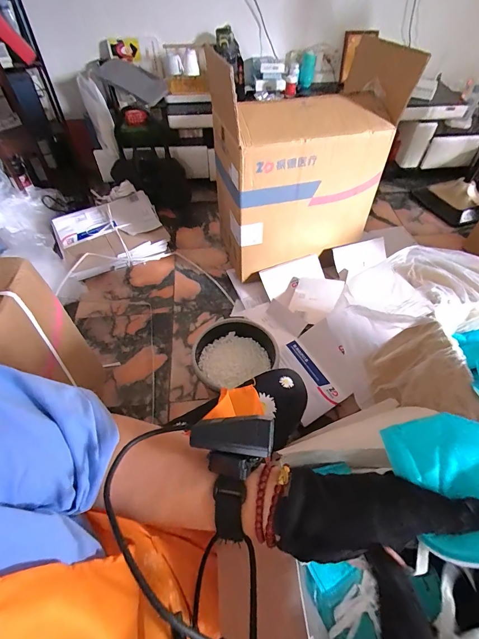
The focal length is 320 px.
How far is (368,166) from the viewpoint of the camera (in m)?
1.092

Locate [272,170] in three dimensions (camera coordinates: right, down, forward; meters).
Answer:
(0.107, -0.479, 1.028)

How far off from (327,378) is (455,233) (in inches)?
43.25

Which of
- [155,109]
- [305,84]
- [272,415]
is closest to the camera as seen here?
[272,415]

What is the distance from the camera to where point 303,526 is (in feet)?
0.797

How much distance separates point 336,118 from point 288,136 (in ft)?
0.529

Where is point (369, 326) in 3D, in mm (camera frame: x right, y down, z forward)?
(285, 15, 701)

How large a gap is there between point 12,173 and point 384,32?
2006 millimetres

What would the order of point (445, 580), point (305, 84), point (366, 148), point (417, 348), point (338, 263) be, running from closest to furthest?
1. point (445, 580)
2. point (417, 348)
3. point (366, 148)
4. point (338, 263)
5. point (305, 84)

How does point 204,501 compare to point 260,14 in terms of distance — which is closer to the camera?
point 204,501

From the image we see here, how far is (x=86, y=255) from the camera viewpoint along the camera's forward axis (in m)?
1.296

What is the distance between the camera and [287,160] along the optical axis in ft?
3.341

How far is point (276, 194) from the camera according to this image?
3.582 feet

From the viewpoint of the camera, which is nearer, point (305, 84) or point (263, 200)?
point (263, 200)

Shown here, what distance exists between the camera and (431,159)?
174.6 cm

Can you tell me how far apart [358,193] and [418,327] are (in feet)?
2.381

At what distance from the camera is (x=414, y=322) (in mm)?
646

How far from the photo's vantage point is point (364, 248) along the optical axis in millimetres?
1311

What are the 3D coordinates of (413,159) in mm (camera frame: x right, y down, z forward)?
(955, -876, 1747)

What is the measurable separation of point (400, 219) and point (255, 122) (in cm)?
100.5

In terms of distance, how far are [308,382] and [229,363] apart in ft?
0.960

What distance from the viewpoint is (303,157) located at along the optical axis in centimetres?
102.8

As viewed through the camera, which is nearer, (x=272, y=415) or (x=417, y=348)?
(x=272, y=415)
